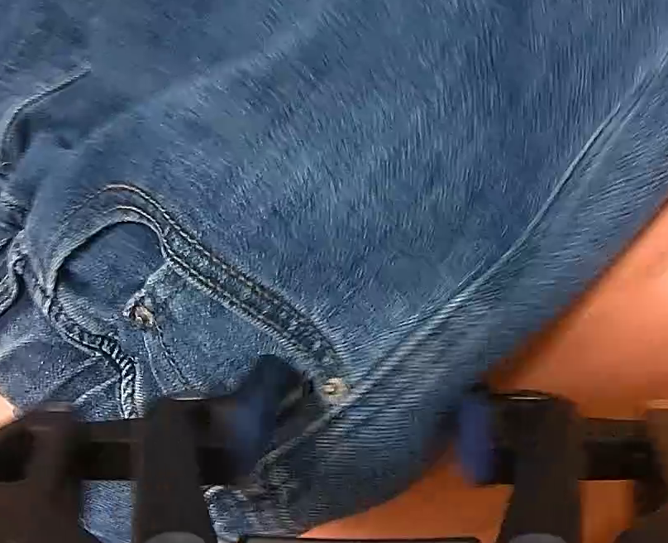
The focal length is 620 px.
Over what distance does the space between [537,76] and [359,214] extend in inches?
2.04

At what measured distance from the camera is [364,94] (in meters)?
0.147

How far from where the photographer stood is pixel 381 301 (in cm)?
13.9

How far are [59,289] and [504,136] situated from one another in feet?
0.463

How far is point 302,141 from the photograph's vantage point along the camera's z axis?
15.3cm

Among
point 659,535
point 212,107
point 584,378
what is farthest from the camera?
point 212,107

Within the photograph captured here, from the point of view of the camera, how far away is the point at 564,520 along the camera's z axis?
0.067 meters

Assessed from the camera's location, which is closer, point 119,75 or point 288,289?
point 288,289

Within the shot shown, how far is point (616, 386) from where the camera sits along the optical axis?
12.0 cm

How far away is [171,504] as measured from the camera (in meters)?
0.074

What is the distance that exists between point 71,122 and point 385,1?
129 millimetres

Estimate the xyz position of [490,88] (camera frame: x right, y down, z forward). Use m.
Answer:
(0.035, -0.041, 0.133)

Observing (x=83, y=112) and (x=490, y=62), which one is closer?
(x=490, y=62)

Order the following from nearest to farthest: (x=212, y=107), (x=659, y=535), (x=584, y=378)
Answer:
(x=659, y=535) → (x=584, y=378) → (x=212, y=107)

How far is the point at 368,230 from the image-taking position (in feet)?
0.467

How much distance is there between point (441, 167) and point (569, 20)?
4.5 centimetres

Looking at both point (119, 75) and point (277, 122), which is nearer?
point (277, 122)

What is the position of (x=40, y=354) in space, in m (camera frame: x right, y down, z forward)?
(-0.100, 0.029, 0.193)

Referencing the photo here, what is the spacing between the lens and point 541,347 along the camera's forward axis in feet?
0.432

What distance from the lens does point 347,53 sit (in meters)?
0.152

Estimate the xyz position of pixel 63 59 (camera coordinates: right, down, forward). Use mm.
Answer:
(-111, -84, 224)

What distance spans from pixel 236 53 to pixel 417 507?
0.135m
